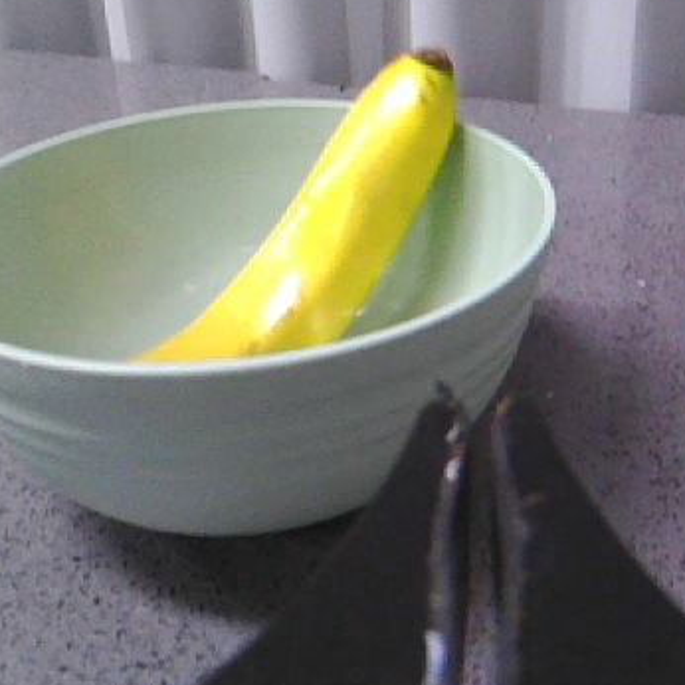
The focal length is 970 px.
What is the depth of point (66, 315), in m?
0.35
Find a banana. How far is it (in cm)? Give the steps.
Pixel: (307, 282)
Edges: (290, 204), (379, 279)
Apparent span = √((379 − 290)² + (279 − 204)²) = 116 px
Actual span ≈ 4.3 cm
Distance from the camera = focal length × actual span / apparent span = 970 × 4.3 / 116 = 36.0 cm
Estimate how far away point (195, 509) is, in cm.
25.7
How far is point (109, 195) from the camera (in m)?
0.37
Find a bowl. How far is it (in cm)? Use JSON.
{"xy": [78, 248], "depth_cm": 36.2}
